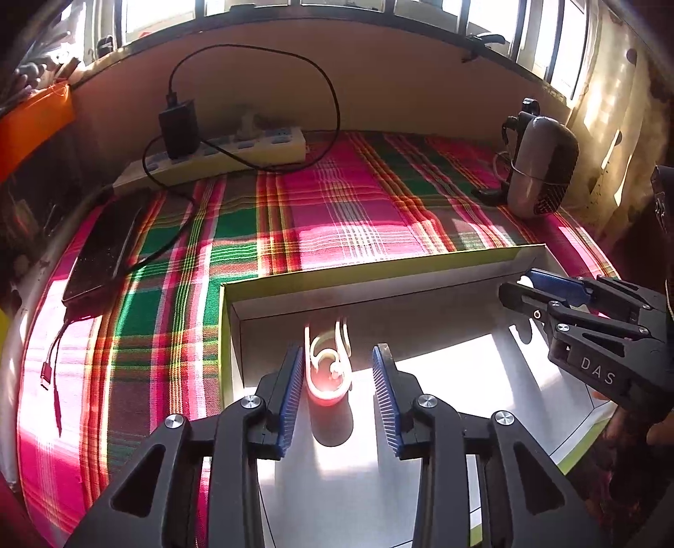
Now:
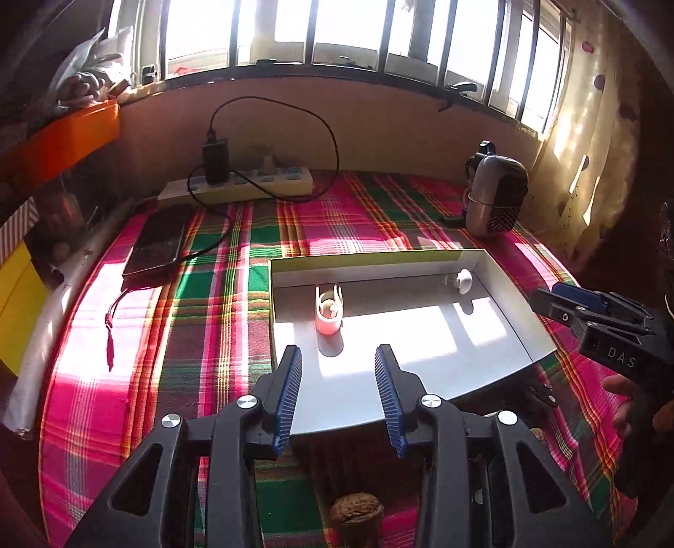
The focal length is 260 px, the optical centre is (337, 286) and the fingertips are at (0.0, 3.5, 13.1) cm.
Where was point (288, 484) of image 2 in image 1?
out of view
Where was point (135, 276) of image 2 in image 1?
[74, 301]
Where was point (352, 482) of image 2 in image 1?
out of view
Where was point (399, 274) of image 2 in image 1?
[436, 284]
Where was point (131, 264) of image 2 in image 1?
[72, 283]
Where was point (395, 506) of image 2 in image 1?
out of view
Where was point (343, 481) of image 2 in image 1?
out of view
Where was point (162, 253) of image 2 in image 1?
[103, 267]
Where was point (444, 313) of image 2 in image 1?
[499, 345]
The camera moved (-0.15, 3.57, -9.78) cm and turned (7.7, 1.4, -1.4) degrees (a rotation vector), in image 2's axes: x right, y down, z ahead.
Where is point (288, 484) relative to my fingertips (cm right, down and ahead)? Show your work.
In image 1: out of view, so can't triangulate
Depth ≈ 12.6 cm
Right of the camera ≈ -3.1 cm
Down from the camera ≈ 12.4 cm
Offset = (right, down, depth) - fingertips = (-3.1, 12.4, 12.6) - (0.0, 3.5, 13.1) = (-3.1, 8.9, -0.5) cm
If I closed now, would that point be between the fingertips? no
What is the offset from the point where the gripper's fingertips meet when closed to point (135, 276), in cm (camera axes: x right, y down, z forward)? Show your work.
In image 1: (74, 301)
Lens distortion: too large to triangulate
Depth ≈ 22.1 cm
Right of the camera ≈ -22.1 cm
Down from the camera ≈ -1.1 cm
Offset = (right, down, depth) - fingertips = (-22.1, -1.1, 22.1) - (0.0, 3.5, 13.1) = (-22.1, -4.6, 9.0) cm
If I closed now, would that point be between the fingertips? no
